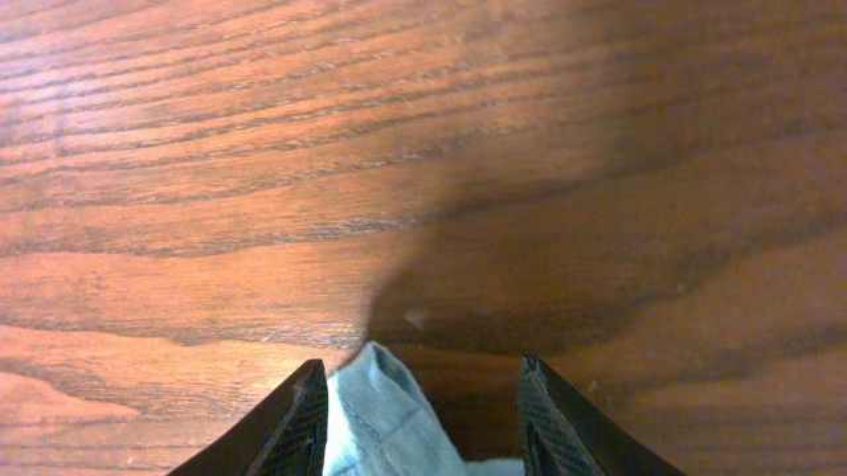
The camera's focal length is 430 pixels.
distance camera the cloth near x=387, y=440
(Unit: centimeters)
10.9 cm
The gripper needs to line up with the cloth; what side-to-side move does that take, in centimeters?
left by 0.8 cm
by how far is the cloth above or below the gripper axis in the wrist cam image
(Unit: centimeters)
down by 2.1 cm
